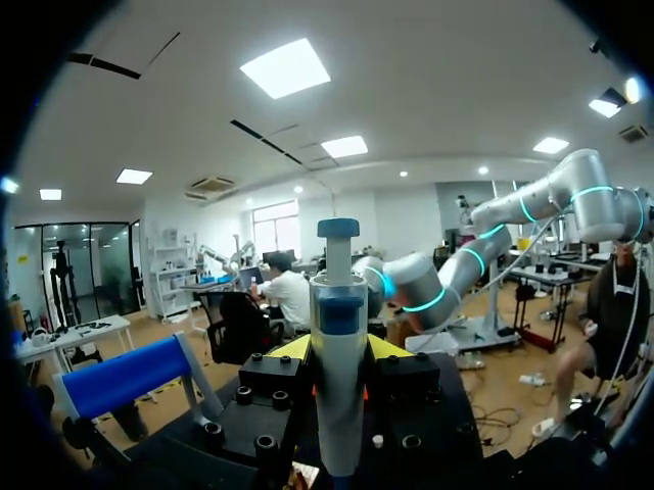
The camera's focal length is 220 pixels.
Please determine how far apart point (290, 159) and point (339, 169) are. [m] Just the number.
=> 0.97
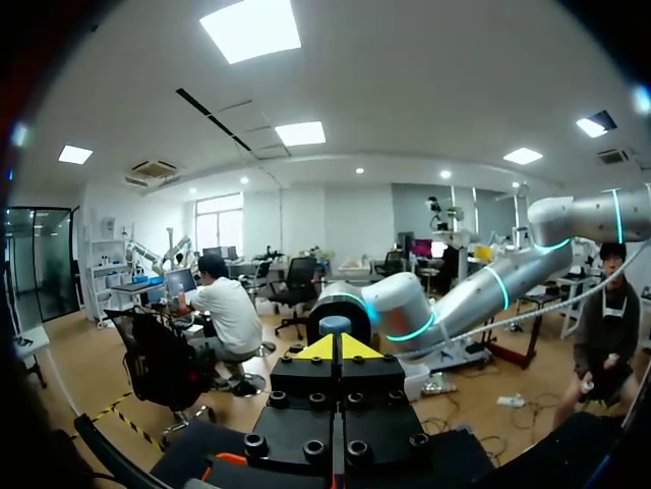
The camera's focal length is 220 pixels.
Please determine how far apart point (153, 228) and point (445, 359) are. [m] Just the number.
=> 5.87
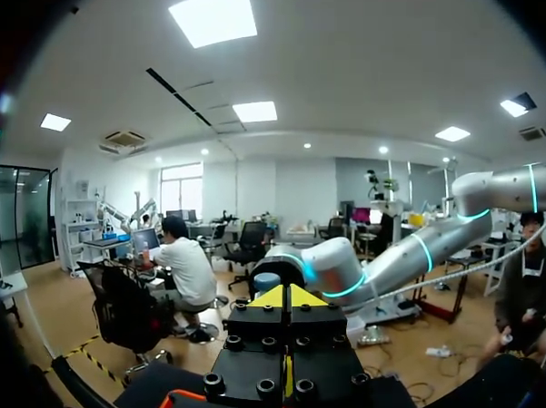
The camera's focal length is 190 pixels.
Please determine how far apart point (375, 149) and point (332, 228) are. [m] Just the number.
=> 2.14
